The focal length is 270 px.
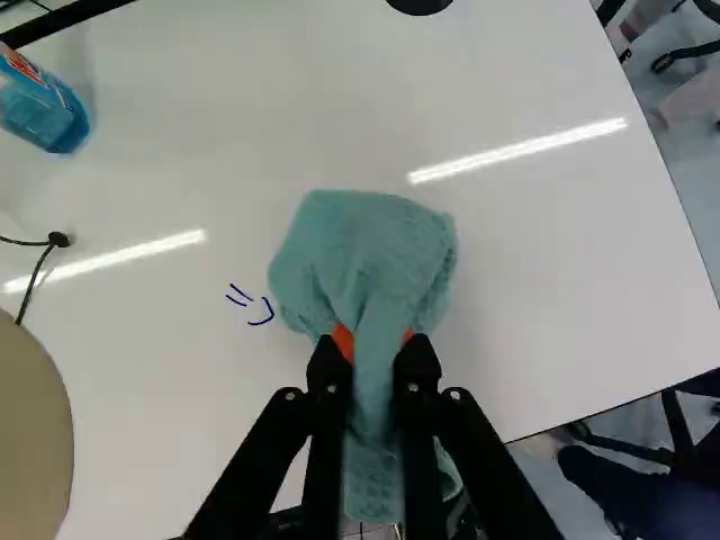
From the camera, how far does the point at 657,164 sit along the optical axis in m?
0.285

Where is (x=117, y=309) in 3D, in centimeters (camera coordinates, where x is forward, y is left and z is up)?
(27.0, 25.7, -3.0)

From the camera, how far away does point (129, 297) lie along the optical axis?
0.272 meters

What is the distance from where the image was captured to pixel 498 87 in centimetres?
29.4

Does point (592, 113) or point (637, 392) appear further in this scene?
point (592, 113)

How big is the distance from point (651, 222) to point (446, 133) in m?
0.240

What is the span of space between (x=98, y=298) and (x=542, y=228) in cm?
46.4

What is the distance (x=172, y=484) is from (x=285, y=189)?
0.313 meters

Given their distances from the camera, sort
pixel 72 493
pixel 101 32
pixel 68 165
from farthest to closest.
pixel 101 32 → pixel 68 165 → pixel 72 493

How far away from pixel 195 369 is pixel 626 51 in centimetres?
171.4

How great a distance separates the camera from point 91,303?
26.9 cm

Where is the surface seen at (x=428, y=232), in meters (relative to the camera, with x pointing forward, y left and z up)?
(0.141, -0.030, 0.025)

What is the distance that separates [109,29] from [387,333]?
19.38 inches

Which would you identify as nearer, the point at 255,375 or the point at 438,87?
the point at 255,375

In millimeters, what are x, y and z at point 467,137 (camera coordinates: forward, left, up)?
(289, -105, 154)

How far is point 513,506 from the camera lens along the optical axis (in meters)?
0.081

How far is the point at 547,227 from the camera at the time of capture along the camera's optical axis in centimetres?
28.1

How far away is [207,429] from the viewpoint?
0.859 ft

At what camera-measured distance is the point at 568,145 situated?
28.7cm

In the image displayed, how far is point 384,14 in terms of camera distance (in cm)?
30.3

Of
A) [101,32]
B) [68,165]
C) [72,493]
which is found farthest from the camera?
[101,32]

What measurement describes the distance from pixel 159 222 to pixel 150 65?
0.188m
